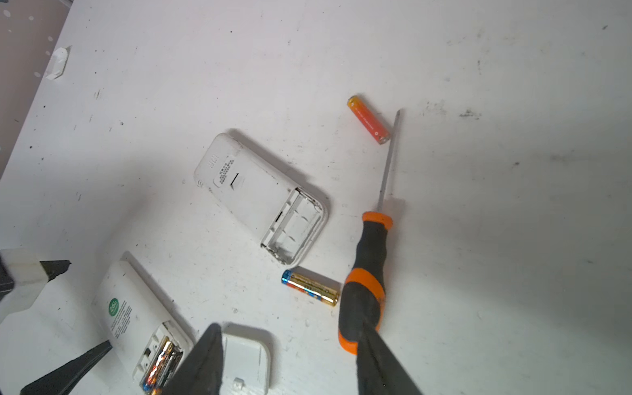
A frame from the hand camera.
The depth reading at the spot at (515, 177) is 0.173m.
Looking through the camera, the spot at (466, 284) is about 0.171m away.
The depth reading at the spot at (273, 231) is 0.206m.
